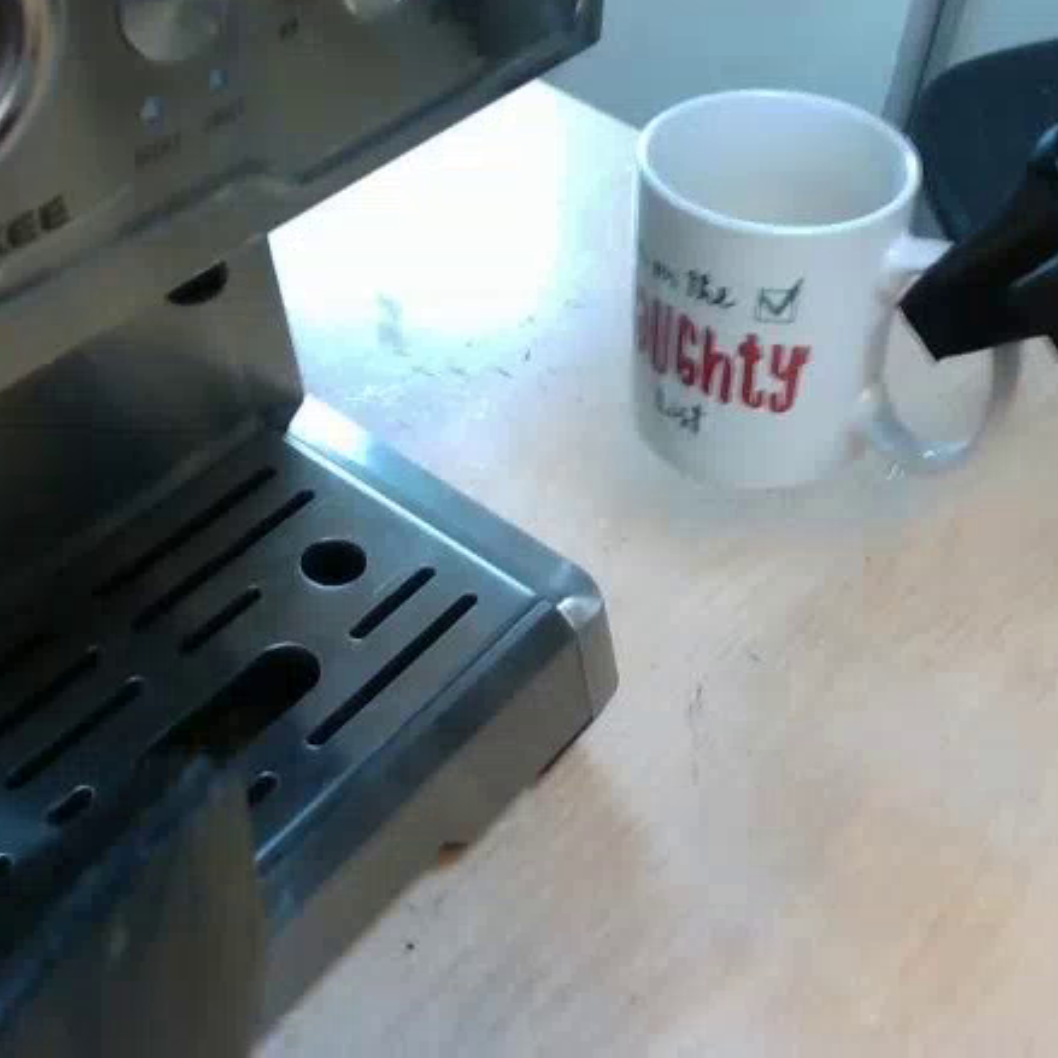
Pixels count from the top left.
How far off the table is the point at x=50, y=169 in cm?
Its height is 25.8 centimetres.
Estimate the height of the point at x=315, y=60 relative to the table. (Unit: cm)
It's 25.5 centimetres up.
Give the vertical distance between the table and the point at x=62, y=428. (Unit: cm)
It's 10.0 centimetres up.
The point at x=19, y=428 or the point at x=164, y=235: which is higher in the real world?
The point at x=164, y=235 is higher.
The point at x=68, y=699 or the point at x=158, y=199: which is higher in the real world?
It's the point at x=158, y=199.
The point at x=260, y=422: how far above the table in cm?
Its height is 5.9 centimetres.
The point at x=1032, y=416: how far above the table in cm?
It's 0.0 centimetres up.
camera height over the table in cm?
The camera is at 38.1 centimetres.
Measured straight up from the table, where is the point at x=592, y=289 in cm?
It's 0.0 centimetres up.
